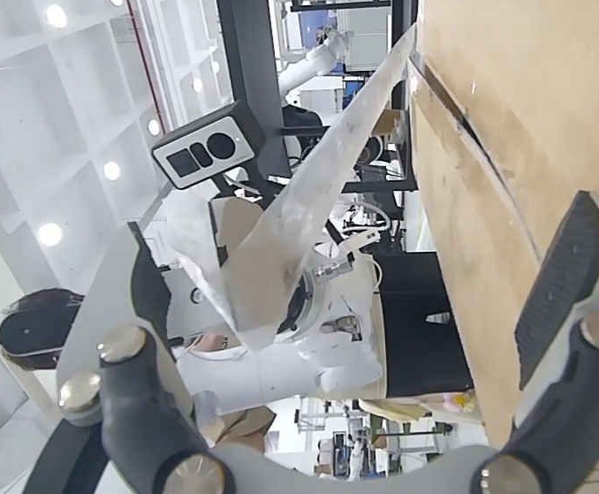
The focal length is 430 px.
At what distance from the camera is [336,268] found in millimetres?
346

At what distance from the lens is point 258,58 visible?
34.36 inches

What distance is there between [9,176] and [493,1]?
5.093 m

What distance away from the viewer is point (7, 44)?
4.221 meters

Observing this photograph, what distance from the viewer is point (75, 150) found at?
5.147m

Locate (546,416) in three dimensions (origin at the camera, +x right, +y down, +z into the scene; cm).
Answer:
(3.8, 2.7, 6.5)

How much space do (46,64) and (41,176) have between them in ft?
3.846

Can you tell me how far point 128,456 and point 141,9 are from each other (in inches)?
255.50

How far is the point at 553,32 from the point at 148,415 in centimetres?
14.1

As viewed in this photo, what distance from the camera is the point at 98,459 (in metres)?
0.087

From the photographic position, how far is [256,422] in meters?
0.986

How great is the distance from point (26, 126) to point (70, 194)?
2.772 ft

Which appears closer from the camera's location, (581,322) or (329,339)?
(581,322)

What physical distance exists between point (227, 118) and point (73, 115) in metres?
5.576

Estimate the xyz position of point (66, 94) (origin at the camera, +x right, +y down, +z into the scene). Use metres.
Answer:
(-2.543, -1.641, 4.940)

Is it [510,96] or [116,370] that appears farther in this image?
[510,96]

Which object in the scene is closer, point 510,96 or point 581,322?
point 581,322

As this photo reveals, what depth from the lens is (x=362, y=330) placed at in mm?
410

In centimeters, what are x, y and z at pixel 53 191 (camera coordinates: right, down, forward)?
(-248.1, -55.4, 478.6)

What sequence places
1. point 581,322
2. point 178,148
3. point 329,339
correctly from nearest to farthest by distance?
point 581,322
point 178,148
point 329,339

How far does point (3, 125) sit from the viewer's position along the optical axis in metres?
4.289

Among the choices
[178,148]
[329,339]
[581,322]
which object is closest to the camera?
[581,322]

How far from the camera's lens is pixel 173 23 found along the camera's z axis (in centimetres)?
598.2
